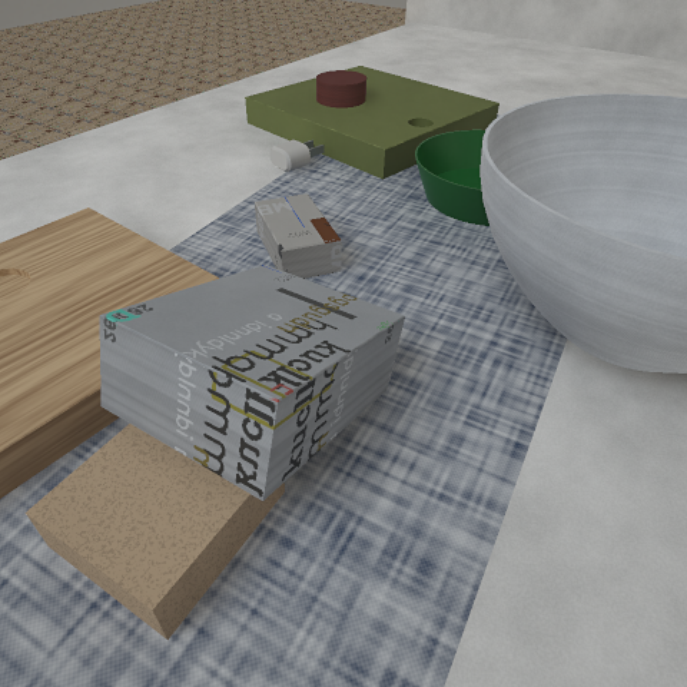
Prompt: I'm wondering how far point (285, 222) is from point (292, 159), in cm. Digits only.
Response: 11.5

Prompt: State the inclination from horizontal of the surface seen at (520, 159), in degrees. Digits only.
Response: 68

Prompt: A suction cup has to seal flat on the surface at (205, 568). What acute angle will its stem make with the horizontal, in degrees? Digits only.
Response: 0

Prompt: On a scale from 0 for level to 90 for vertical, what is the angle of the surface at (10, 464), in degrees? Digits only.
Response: 90

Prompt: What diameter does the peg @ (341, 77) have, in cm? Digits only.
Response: 4.3

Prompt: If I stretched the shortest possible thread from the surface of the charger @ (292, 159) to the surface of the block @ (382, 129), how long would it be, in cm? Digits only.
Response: 0.4

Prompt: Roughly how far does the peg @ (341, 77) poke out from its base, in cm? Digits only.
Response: 1.8

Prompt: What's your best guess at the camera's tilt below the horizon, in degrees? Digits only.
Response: 41

